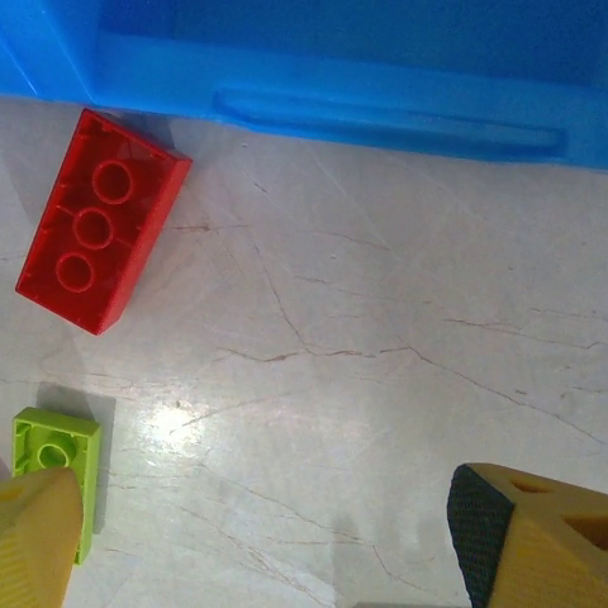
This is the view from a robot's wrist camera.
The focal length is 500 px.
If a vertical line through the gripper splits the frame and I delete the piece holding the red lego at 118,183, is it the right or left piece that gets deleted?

Left.

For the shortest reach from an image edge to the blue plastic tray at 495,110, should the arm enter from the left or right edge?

Right.

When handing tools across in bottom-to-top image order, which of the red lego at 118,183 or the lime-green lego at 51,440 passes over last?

The red lego.

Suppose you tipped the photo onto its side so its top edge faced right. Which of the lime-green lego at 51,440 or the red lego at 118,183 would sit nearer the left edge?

The lime-green lego.

